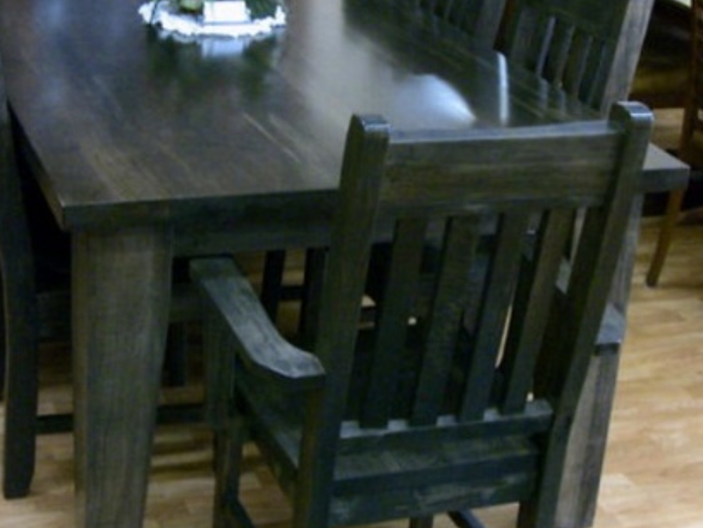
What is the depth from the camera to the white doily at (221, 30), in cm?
292.6
